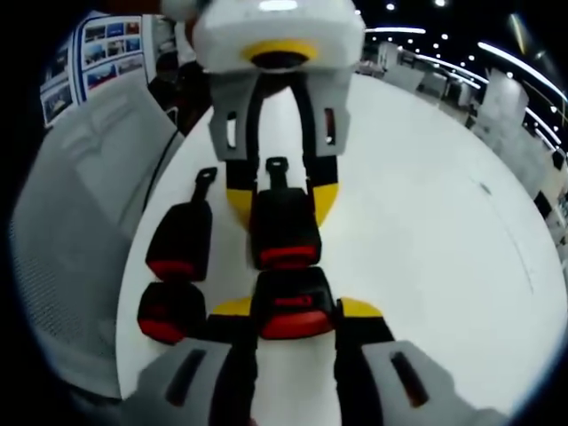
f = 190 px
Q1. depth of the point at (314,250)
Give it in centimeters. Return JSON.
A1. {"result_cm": 13.4}

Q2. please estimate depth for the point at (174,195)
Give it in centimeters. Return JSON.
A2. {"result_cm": 20.6}

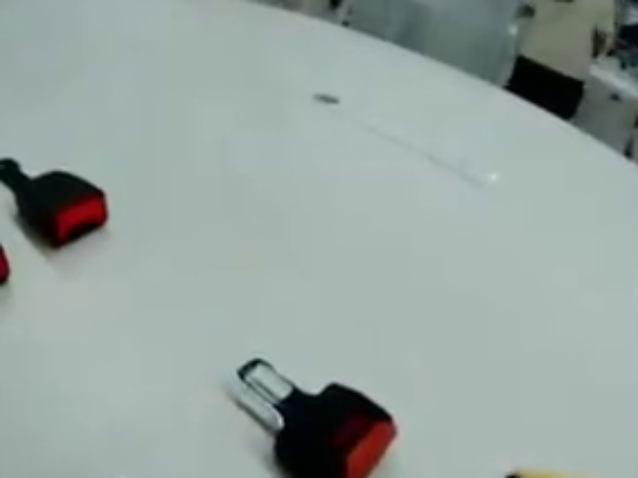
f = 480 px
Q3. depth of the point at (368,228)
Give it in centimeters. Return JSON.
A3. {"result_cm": 42.1}

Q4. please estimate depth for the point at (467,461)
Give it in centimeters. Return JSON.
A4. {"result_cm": 25.0}

